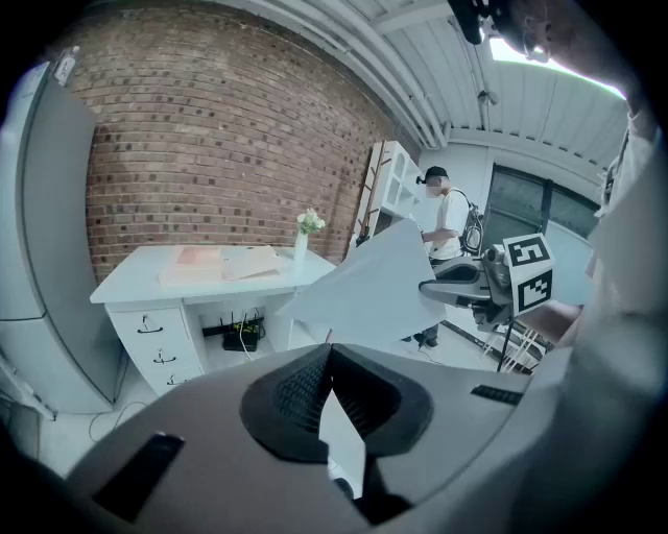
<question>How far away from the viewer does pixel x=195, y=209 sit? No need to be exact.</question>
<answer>approximately 30 inches</answer>
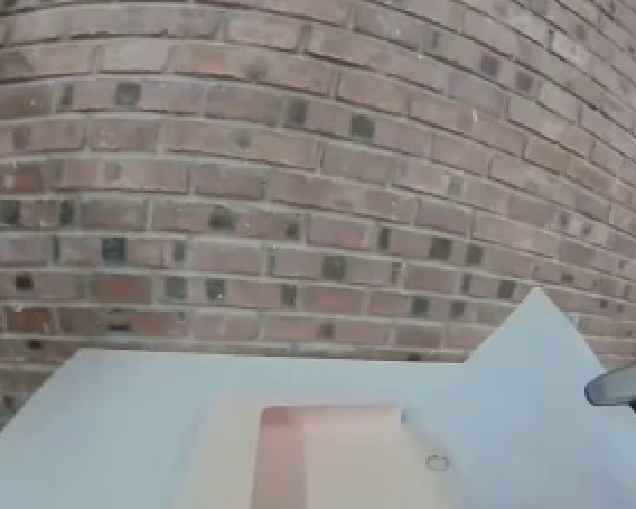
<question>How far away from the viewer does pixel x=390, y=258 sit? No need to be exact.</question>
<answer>approximately 24 inches</answer>
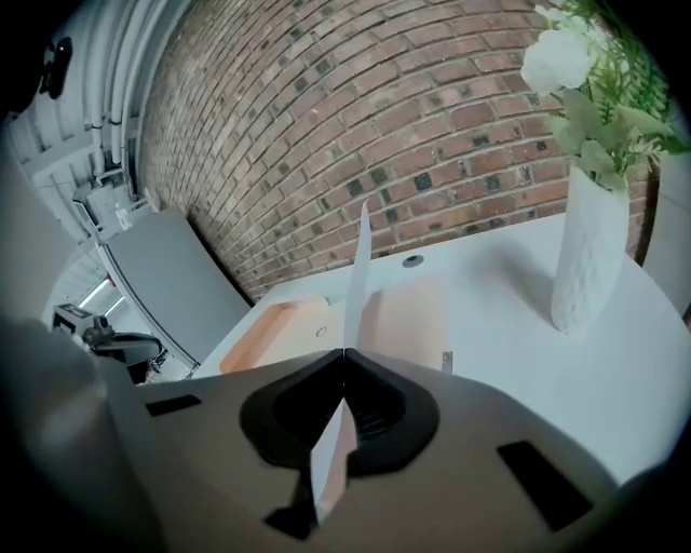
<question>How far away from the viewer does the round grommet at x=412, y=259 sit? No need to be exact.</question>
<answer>approximately 17 inches</answer>
